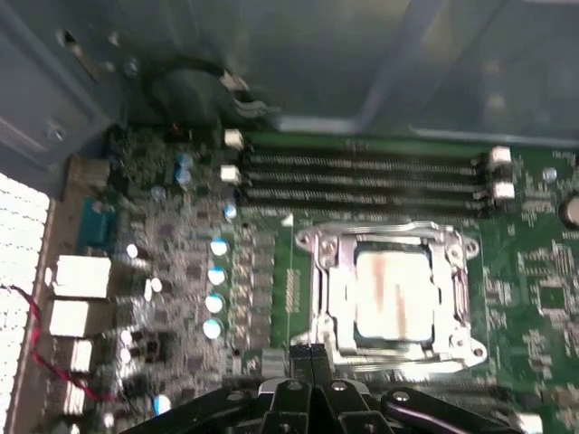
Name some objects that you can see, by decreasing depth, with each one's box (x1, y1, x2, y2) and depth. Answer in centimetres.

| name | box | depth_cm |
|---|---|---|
| black memory slot | [238, 162, 483, 185] | 20.7 |
| black memory slot | [246, 181, 475, 202] | 20.5 |
| black memory slot | [249, 145, 480, 168] | 20.4 |
| black memory slot | [242, 171, 486, 197] | 20.4 |
| black memory slot | [238, 185, 485, 210] | 20.1 |
| black memory slot | [238, 196, 486, 218] | 20.1 |
| green motherboard | [102, 127, 579, 433] | 19.9 |
| silver CPU processor | [292, 222, 488, 373] | 18.5 |
| black cable | [140, 56, 225, 124] | 15.5 |
| red wire | [0, 285, 119, 401] | 14.1 |

